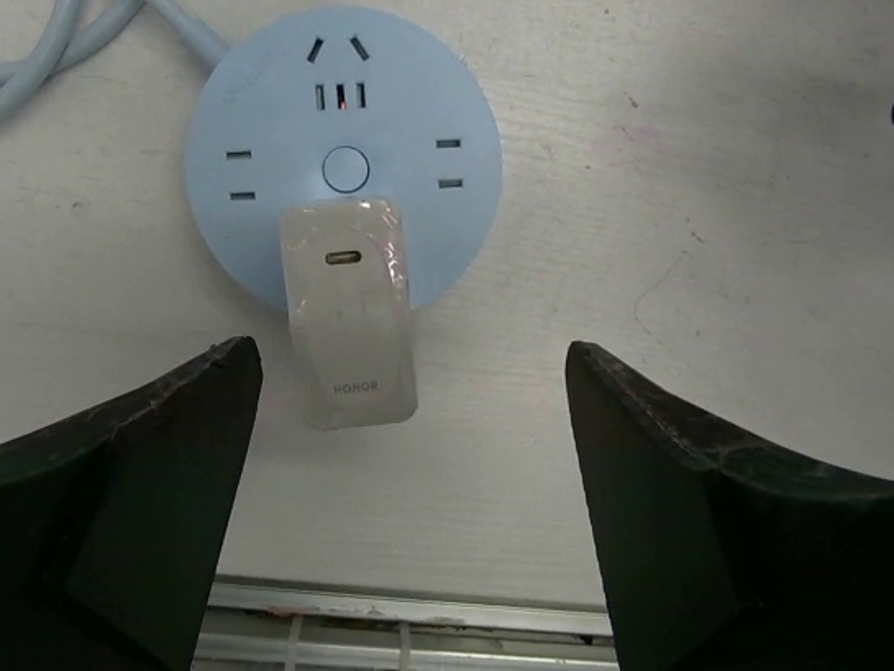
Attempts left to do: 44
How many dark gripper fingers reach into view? Two
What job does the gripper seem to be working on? It seems to be plugging a charger into a power strip or unplugging it.
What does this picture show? A whitish charger sits on a round pale-blue power strip on a light, scuffed surface, with two dark gripper fingers at the lower edges.
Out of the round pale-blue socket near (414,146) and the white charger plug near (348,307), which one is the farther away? the round pale-blue socket
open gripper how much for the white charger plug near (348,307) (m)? 0.028m
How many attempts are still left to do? 44 attempts
